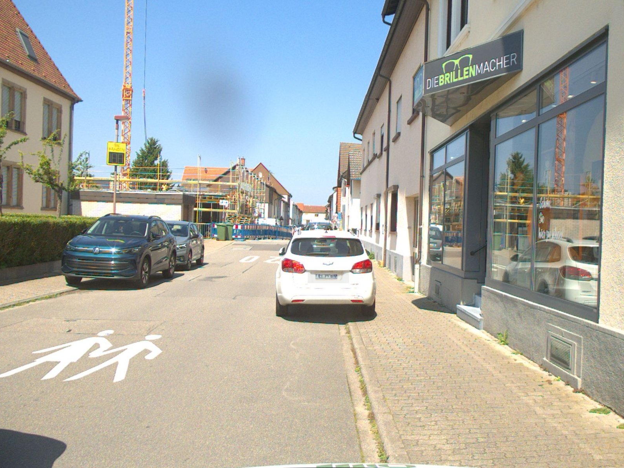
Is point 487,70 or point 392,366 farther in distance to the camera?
point 487,70

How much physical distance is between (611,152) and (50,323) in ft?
26.0

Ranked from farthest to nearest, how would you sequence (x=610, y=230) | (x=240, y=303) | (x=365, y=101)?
(x=365, y=101) > (x=240, y=303) > (x=610, y=230)

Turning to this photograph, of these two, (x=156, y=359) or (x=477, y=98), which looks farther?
(x=477, y=98)

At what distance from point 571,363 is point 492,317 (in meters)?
2.91

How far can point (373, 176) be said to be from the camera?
3090cm

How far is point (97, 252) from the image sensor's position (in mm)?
14331

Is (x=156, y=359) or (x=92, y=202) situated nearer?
(x=156, y=359)

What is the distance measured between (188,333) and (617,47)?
21.3 ft

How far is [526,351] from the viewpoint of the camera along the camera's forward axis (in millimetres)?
7612

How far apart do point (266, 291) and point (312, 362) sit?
7656 millimetres

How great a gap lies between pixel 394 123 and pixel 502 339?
15.0 metres

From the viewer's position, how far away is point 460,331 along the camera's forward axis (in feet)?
30.5

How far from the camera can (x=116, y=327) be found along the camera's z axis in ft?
30.7

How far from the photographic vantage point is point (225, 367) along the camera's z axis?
282 inches

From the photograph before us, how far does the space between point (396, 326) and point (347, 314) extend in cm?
148

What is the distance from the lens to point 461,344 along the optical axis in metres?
8.36

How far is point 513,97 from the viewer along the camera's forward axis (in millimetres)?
8446

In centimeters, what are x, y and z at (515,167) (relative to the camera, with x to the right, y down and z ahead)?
(307, -96, 938)

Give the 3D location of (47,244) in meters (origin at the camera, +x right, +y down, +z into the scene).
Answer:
(-6.89, 0.27, 16.67)

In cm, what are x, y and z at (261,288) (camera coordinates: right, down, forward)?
(-123, 128, 1547)

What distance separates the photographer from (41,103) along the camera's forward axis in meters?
32.4

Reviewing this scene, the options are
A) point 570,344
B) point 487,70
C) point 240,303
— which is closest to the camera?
point 570,344
